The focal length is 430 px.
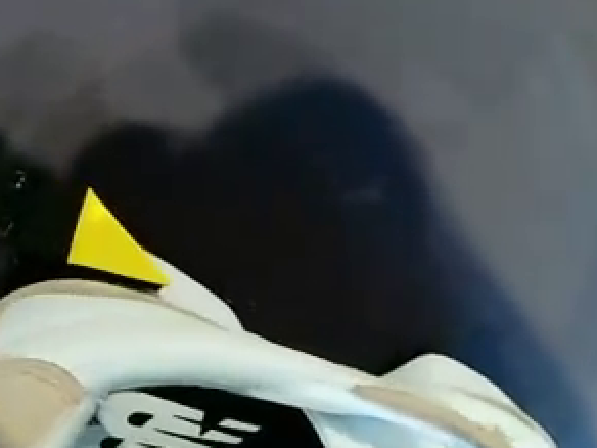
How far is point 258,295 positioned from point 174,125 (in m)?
0.07

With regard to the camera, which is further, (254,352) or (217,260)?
(217,260)

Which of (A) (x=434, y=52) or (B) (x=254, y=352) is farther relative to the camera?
(A) (x=434, y=52)

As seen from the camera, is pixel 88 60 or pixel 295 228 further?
pixel 295 228

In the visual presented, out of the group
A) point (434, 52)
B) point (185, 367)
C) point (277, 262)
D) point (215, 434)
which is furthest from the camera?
point (434, 52)

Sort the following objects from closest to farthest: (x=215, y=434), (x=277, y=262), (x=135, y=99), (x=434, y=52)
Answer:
(x=215, y=434) → (x=135, y=99) → (x=277, y=262) → (x=434, y=52)

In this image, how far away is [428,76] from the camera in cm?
19.7

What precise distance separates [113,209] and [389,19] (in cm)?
14.6

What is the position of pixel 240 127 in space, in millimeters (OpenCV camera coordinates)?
(-23, -38, 167)

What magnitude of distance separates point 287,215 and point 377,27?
0.320ft

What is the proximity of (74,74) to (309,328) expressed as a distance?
5.65 inches

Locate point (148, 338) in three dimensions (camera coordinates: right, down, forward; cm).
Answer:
(-3.1, 2.2, 8.2)

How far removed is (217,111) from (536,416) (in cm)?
28.2

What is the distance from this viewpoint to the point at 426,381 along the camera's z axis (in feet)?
0.61

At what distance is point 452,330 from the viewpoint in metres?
0.21

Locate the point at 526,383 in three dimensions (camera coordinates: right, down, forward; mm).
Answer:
(150, 102, 241)

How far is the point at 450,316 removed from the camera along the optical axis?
0.21 metres

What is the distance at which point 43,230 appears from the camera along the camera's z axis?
9.7 cm

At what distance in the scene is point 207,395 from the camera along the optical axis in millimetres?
123

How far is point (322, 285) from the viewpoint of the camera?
183 mm

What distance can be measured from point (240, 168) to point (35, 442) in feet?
0.42

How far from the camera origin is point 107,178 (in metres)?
0.15

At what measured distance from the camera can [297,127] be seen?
175 millimetres
